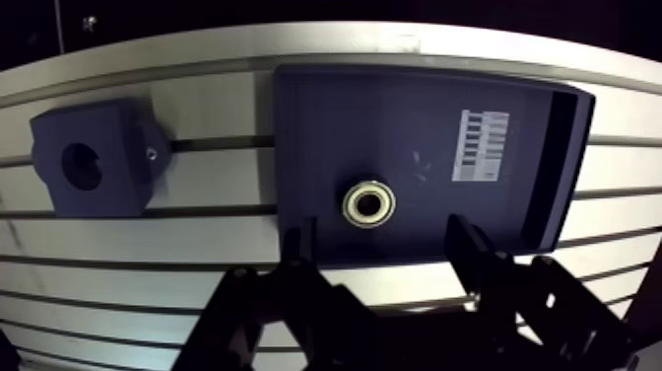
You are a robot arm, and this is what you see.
| the small metal bearing seen at 368,201 aperture needed | 34 mm |
| distance from camera to the small metal bearing seen at 368,201 | 249 mm |
